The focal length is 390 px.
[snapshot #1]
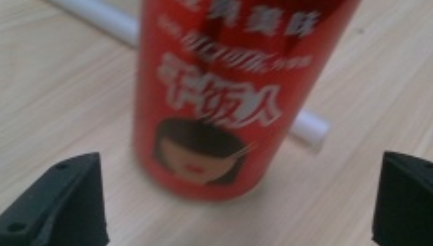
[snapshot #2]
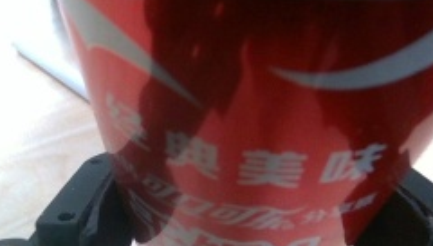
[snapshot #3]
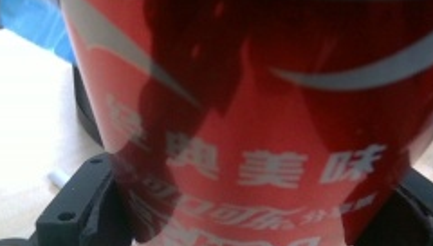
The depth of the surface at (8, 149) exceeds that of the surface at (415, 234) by 23 centimeters.
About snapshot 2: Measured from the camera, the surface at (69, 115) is 21 centimeters away.
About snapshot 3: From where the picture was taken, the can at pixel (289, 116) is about 5 centimeters away.
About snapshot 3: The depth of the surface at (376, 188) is 6 centimeters.
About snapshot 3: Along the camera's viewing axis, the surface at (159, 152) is 6 centimeters out.
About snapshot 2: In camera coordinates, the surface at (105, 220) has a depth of 8 centimeters.
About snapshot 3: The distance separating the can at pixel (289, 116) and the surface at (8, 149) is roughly 31 centimeters.
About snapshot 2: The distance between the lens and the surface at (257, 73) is 4 centimeters.
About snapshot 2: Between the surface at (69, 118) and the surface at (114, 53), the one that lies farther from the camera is the surface at (69, 118).
